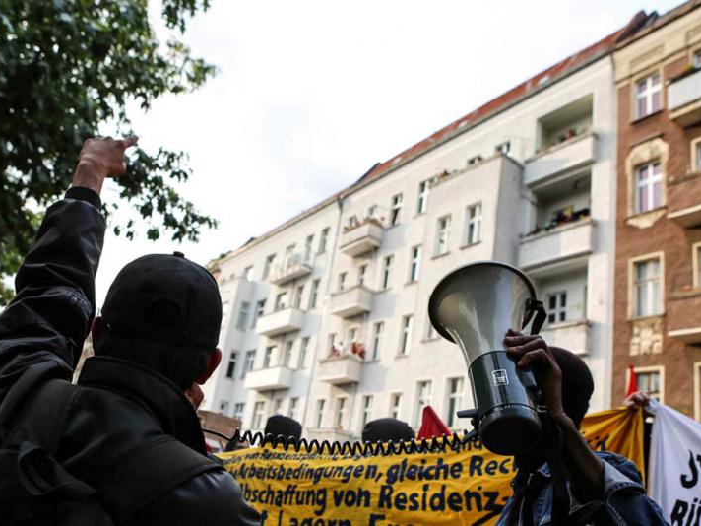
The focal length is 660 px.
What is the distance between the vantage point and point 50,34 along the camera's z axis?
664 cm

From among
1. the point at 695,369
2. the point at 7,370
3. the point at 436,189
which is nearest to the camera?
the point at 7,370

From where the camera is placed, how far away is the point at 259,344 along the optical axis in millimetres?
34392

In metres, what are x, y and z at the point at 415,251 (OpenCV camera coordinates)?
(2.54, -0.44, 25.79)

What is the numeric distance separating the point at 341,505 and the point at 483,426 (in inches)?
89.2

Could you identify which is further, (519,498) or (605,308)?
(605,308)

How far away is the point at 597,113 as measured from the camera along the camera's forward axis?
20.2m

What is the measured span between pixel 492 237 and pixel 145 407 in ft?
66.6

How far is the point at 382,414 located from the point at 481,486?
2033 centimetres

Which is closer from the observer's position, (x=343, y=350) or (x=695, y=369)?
(x=695, y=369)

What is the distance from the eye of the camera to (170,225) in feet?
28.7

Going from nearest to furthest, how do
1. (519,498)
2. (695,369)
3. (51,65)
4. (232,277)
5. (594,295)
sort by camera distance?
(519,498)
(51,65)
(695,369)
(594,295)
(232,277)

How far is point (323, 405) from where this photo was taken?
2736 cm

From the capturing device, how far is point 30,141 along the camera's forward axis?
683cm

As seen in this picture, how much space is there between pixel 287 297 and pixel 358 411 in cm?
1000

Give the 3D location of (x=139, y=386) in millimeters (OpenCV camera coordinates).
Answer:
(-421, 247, 1324)

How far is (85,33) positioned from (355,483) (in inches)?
218

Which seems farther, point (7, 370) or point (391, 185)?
point (391, 185)

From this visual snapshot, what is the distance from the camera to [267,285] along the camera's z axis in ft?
119

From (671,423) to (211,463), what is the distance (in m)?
4.27

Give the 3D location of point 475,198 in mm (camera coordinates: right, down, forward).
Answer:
(4221, -2185, 22528)

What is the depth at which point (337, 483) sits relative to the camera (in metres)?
3.98

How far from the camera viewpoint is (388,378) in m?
23.8
